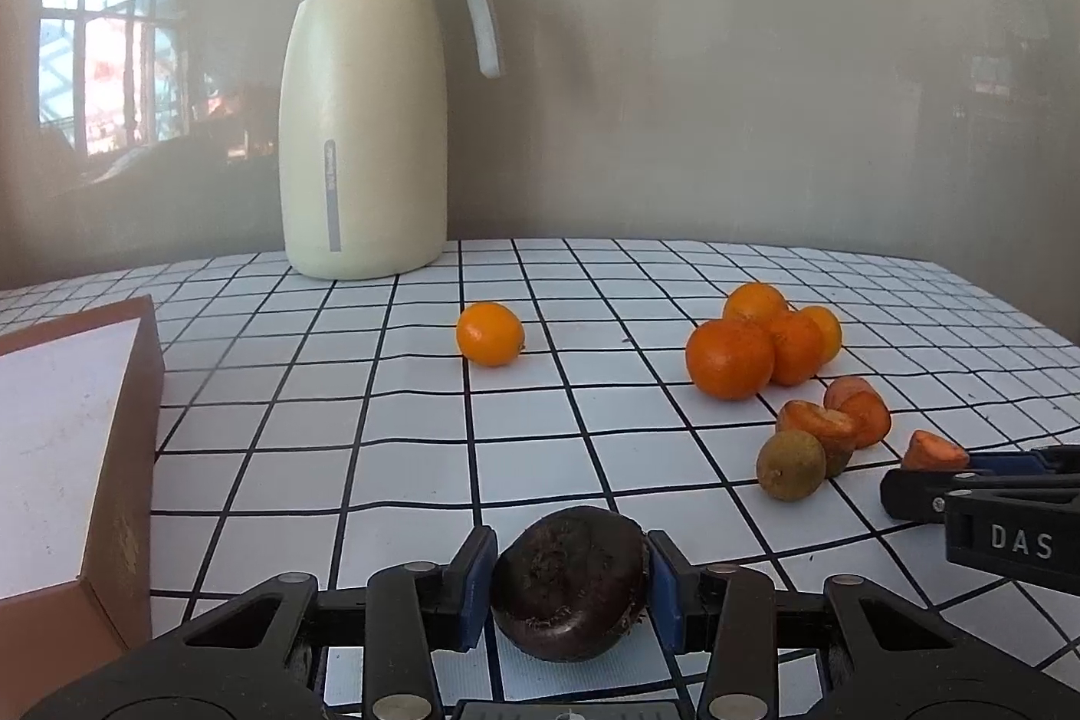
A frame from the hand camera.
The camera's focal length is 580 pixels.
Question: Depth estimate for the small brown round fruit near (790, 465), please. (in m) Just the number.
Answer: 0.194

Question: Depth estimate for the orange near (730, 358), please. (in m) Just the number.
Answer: 0.252

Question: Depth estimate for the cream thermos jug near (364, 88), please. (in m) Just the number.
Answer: 0.327

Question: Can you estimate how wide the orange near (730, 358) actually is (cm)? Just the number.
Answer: 4.2

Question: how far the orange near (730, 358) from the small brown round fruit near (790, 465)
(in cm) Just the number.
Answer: 7.2

